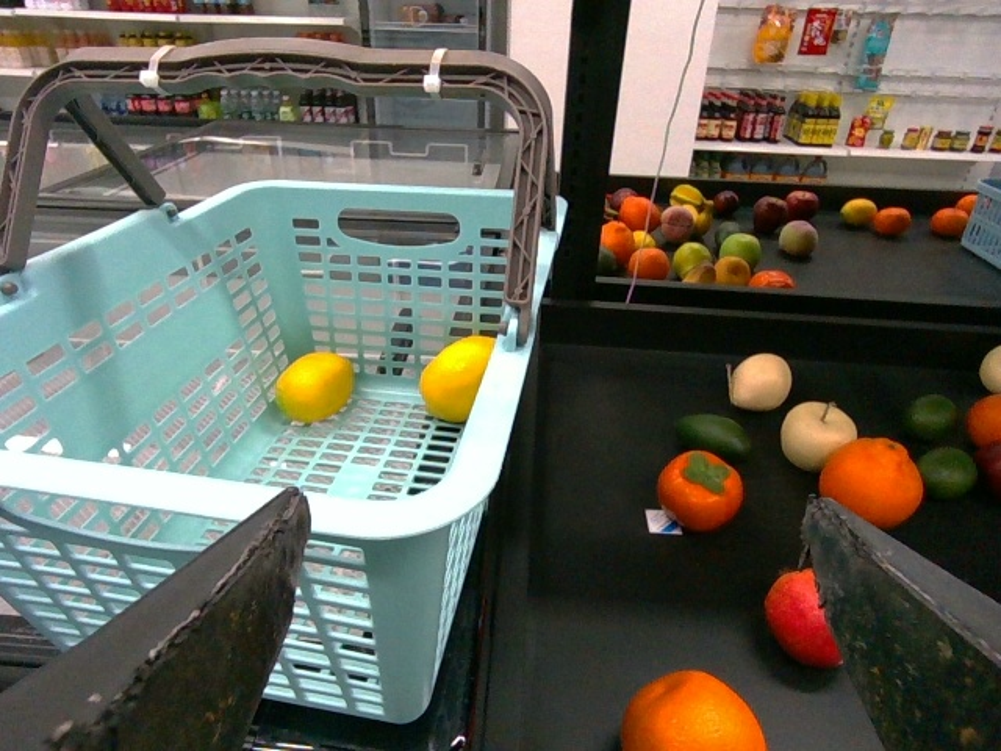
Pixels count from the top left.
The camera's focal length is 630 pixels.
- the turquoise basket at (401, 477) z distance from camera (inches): 19.4
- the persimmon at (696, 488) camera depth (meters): 0.646
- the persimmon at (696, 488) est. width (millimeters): 84
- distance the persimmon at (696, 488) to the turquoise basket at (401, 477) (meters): 0.323
